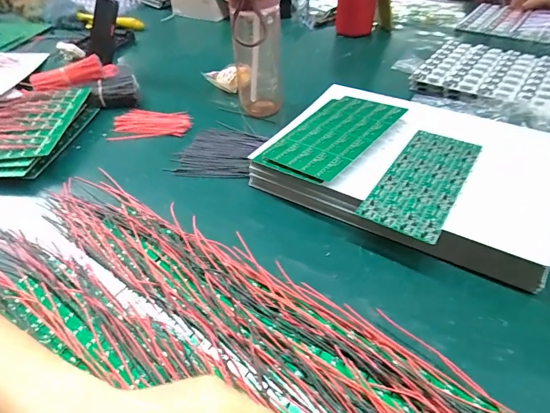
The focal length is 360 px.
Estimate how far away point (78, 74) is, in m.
0.633
